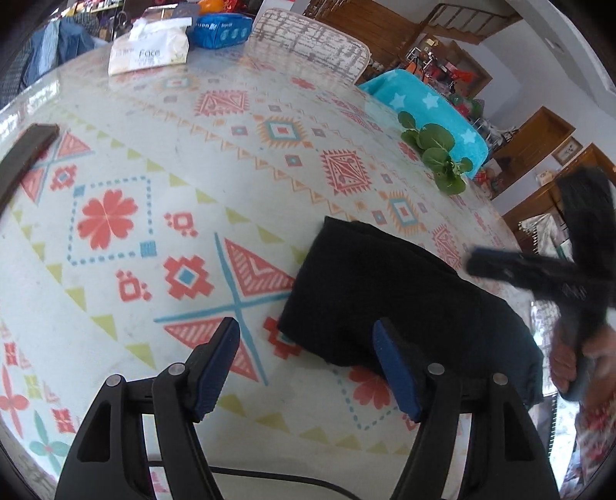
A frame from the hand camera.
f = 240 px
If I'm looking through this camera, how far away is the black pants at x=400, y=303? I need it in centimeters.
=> 19.1
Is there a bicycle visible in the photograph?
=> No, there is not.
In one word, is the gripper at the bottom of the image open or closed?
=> Open
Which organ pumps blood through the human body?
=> The heart
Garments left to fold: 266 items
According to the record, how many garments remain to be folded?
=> 266 items
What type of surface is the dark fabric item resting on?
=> A table with a patterned covering
